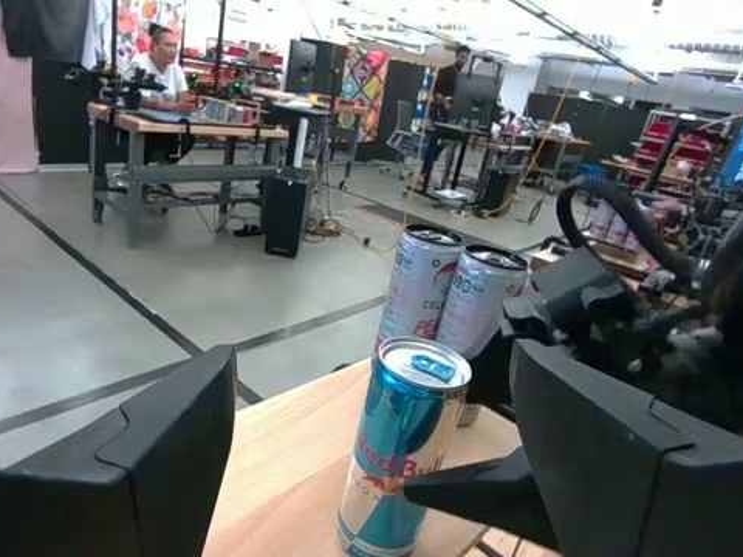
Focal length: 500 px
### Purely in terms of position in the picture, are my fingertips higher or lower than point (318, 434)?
Higher.

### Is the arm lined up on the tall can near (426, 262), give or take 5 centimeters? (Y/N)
N.

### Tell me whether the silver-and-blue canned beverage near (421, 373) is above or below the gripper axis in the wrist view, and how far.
8.0 centimeters down.

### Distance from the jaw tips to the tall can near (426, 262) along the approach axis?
Roughly 31.5 centimeters.

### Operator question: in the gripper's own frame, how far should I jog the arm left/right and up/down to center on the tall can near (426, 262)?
7.9 centimeters right, 7.5 centimeters down.

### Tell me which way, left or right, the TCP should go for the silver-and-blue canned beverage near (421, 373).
Right.

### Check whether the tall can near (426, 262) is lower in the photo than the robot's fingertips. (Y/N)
N.

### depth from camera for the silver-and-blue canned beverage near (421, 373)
Roughly 26.5 centimeters.

